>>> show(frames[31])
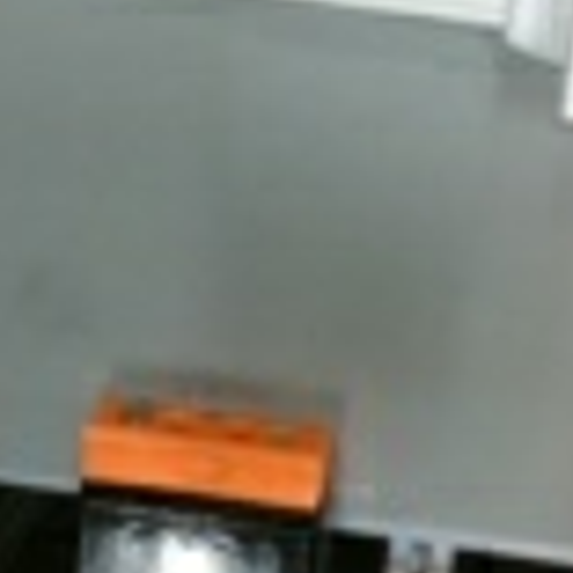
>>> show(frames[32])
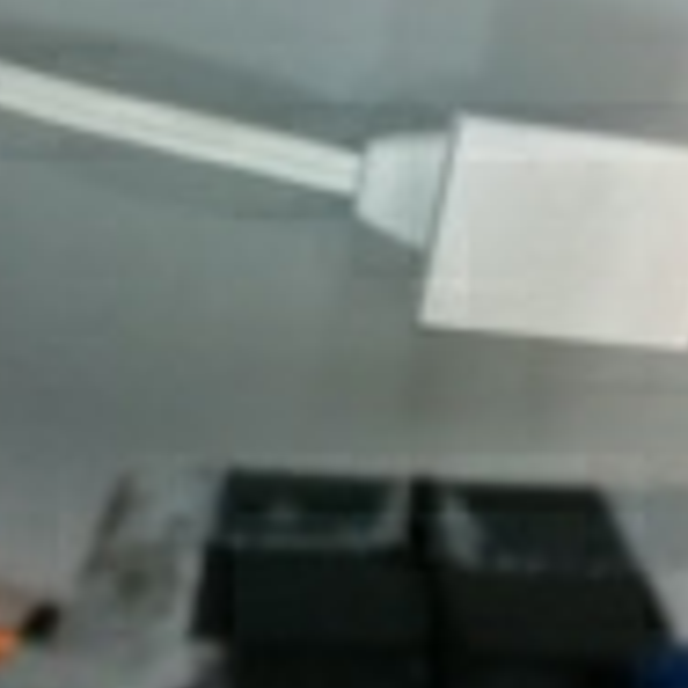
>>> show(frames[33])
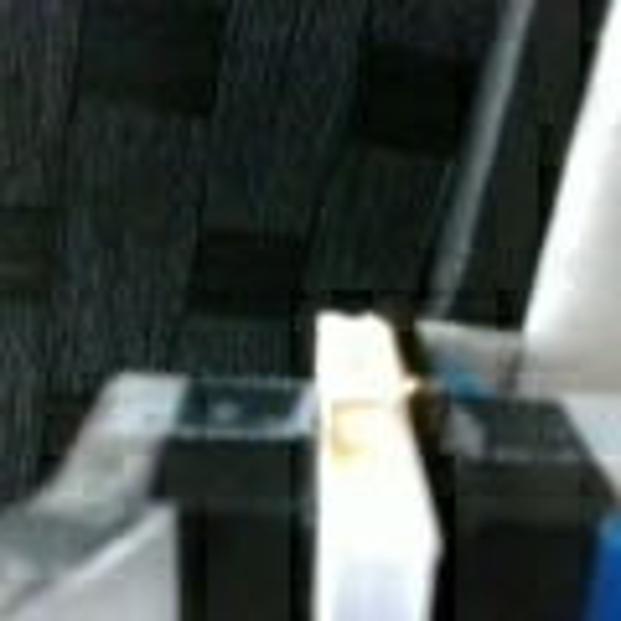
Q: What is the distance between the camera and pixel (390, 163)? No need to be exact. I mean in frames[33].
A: 232 millimetres.
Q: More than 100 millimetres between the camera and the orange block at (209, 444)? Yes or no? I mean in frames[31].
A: Yes.
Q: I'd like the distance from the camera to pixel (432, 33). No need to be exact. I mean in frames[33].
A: 216 millimetres.
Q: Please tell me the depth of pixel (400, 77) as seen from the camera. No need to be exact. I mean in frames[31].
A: 235 millimetres.
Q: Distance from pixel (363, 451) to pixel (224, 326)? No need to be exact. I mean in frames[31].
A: 45 millimetres.
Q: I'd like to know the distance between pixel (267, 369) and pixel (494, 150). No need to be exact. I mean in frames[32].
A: 60 millimetres.
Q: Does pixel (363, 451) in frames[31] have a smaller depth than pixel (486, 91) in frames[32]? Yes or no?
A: No.
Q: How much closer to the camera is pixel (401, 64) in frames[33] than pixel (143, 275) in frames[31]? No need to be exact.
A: 39 millimetres.
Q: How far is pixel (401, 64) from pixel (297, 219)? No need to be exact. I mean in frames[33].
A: 52 millimetres.
